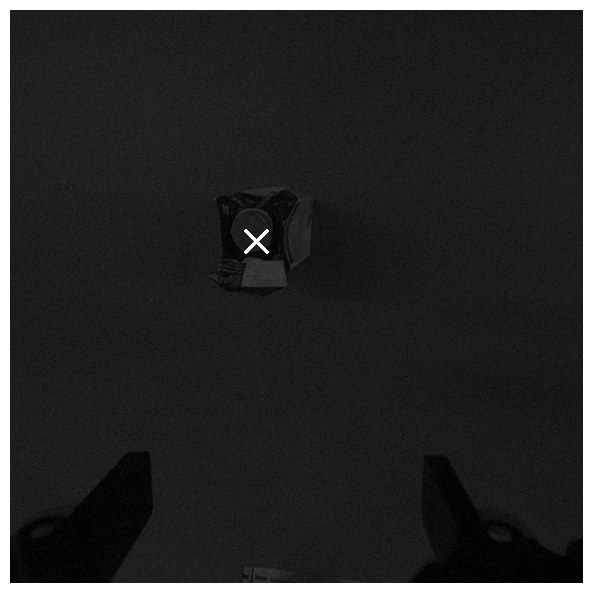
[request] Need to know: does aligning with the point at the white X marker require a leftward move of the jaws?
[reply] Yes
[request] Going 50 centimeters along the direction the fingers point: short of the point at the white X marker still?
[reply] No
